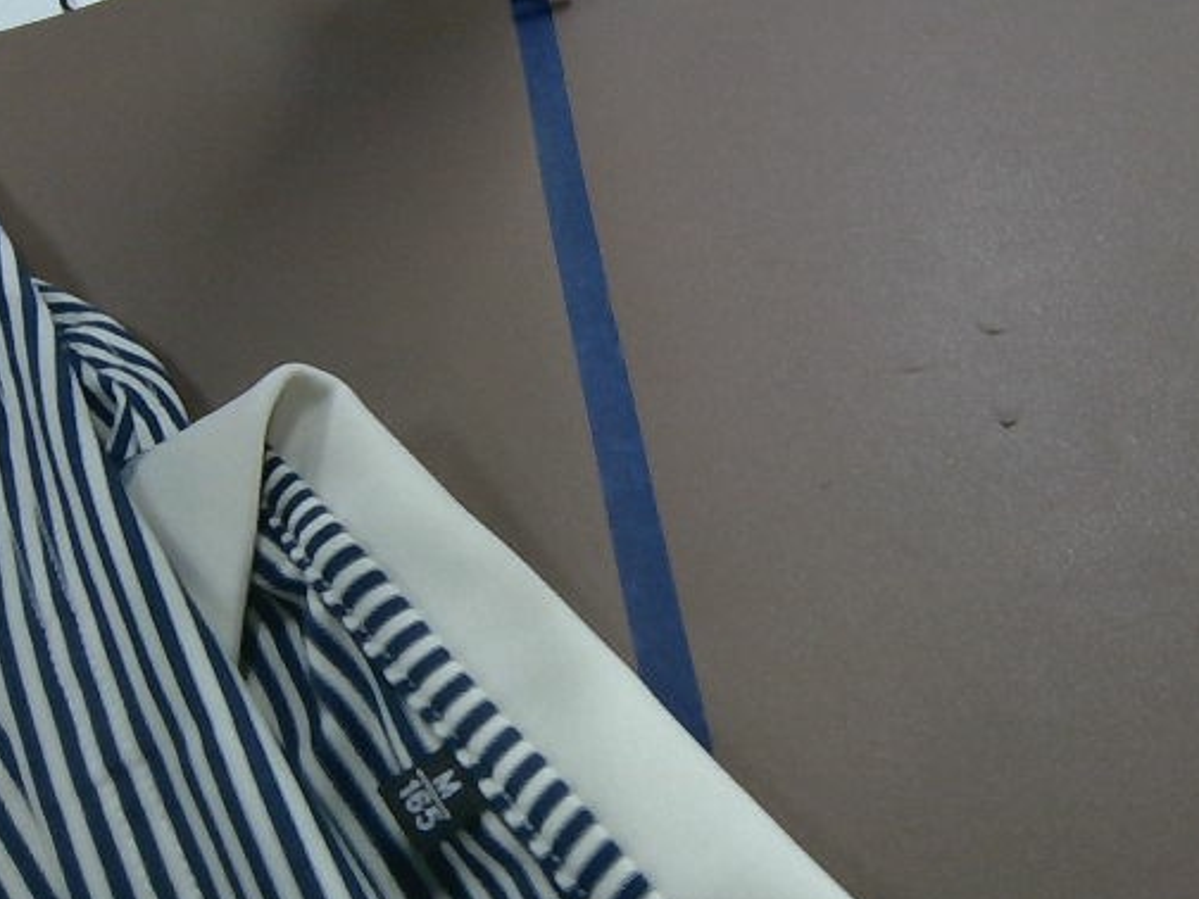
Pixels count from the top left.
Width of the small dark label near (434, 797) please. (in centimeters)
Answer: 1.3 cm.
